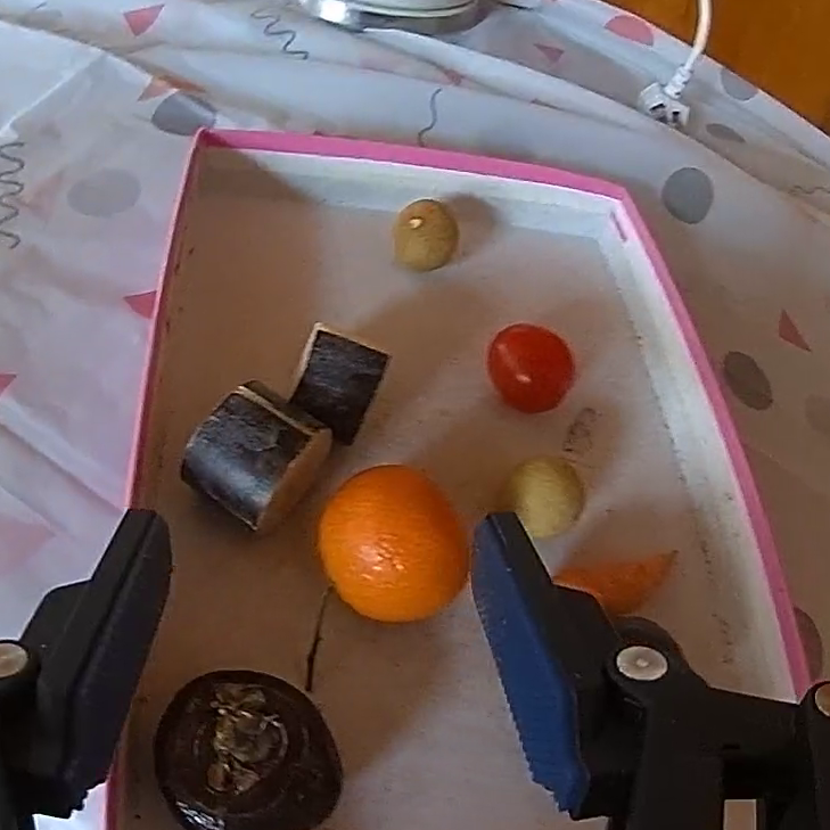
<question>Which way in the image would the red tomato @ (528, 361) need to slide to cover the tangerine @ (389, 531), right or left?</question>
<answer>Left.</answer>
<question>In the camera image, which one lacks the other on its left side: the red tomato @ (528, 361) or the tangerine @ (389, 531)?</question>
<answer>The tangerine.</answer>
